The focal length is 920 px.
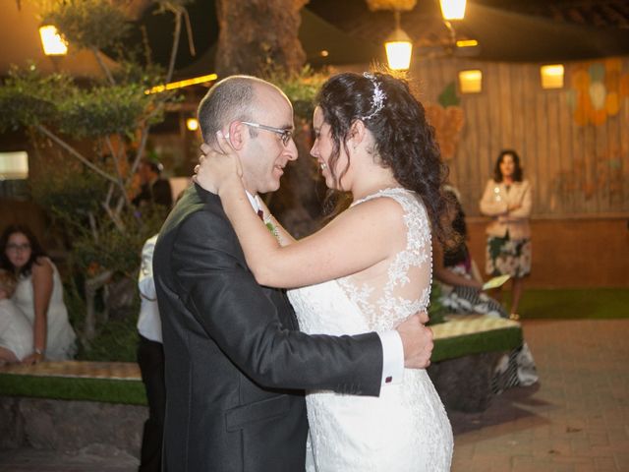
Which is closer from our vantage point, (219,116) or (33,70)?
(219,116)

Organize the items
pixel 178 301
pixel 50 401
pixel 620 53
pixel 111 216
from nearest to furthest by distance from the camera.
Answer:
pixel 178 301, pixel 50 401, pixel 111 216, pixel 620 53

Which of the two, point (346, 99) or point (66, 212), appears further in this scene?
point (66, 212)

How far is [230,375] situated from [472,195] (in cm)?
1237

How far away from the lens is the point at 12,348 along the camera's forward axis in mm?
6535

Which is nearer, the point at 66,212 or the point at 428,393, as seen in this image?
the point at 428,393

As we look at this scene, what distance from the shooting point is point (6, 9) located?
872 cm

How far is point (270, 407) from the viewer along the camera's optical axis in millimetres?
2551

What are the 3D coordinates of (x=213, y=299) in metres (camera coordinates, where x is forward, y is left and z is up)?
(2.33, 0.26, -0.16)

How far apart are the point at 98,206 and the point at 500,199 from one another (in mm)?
4781

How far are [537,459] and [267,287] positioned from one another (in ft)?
12.3

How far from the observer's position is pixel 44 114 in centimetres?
690

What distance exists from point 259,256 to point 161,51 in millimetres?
7049

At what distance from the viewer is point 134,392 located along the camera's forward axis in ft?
19.0

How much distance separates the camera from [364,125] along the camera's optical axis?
270 cm

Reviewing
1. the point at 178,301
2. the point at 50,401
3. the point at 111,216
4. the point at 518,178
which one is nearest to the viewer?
the point at 178,301

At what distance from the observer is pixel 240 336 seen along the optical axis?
2309 mm

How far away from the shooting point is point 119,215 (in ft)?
24.9

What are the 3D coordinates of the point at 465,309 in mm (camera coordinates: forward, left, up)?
(7645, -1257, -610)

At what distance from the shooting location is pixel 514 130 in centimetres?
1443

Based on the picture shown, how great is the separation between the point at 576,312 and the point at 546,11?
839 cm

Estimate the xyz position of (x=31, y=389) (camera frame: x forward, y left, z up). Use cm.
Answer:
(614, 189, -103)

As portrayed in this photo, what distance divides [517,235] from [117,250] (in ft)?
17.4
